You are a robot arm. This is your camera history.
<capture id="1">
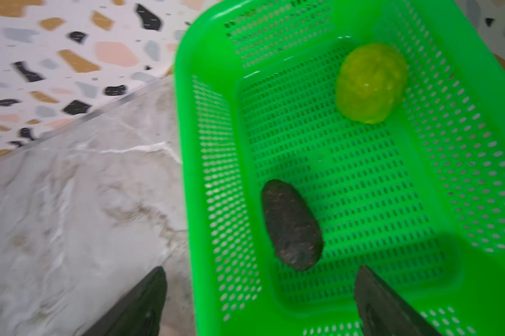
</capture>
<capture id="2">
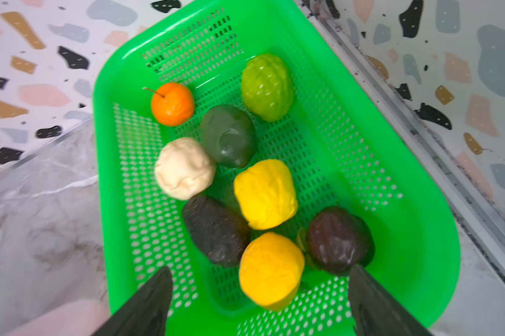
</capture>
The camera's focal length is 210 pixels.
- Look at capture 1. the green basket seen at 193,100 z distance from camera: 9.5 in
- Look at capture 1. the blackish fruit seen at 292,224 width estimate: 1.9 in
